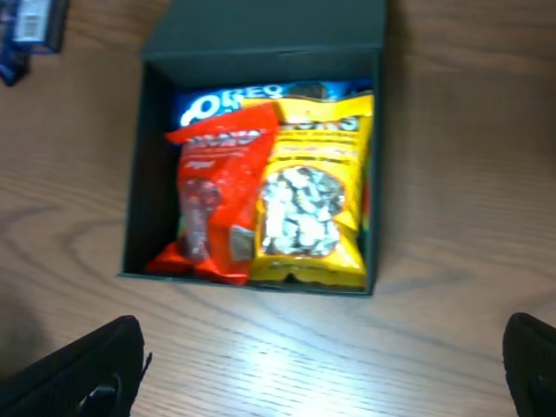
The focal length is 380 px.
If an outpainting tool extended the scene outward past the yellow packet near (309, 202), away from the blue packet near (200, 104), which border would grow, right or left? right
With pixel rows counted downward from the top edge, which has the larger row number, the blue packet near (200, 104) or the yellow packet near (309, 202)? the yellow packet
